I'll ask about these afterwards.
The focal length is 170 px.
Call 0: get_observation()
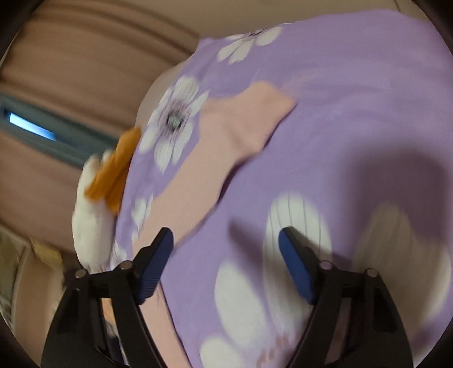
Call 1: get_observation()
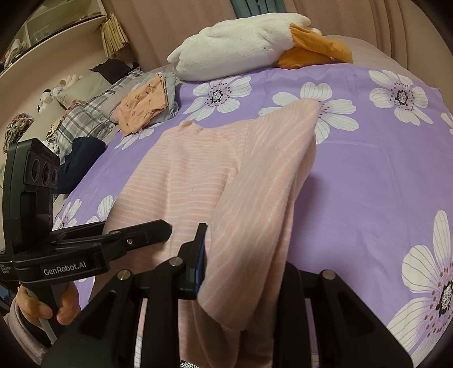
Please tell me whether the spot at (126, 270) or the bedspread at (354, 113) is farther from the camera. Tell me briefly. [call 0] Looks like the bedspread at (354, 113).
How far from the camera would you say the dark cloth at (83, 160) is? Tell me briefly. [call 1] About 530 mm from the camera.
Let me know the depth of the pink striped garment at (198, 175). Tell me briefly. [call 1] Roughly 154 mm from the viewpoint.
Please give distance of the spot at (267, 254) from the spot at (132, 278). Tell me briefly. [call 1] 61 mm or so.
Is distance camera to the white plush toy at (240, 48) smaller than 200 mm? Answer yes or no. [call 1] no
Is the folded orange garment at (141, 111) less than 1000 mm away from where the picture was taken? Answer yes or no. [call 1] yes
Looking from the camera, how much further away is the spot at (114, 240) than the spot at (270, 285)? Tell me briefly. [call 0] I'd say 408 mm.
